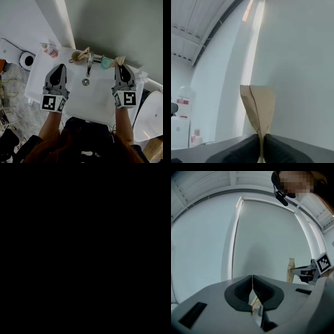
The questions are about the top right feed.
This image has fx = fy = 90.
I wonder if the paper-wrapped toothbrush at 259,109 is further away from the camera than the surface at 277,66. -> no
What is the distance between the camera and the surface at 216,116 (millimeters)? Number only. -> 460
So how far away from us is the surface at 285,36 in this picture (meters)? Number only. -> 0.512
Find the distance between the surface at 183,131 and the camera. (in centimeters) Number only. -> 108.1
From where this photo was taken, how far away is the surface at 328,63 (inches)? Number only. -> 11.1
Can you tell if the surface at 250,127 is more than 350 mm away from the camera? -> yes
